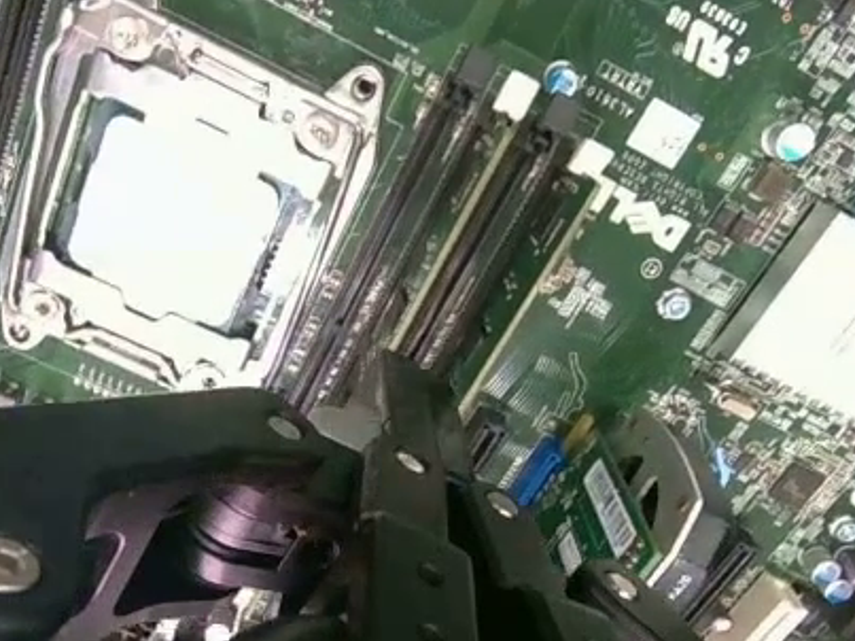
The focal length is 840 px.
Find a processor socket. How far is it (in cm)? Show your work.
Pixel: (194, 183)
Opposite edges: (93, 354), (238, 54)
Size in the image = √((238 − 93)² + (354 − 54)²) = 333 px
Physical size ≈ 8.3 cm
Depth = focal length × physical size / size in the image = 840 × 8.3 / 333 = 20.9 cm
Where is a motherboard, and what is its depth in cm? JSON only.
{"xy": [684, 200], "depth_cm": 20.0}
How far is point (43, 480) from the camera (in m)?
0.086
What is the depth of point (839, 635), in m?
0.248
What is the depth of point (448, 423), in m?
0.150
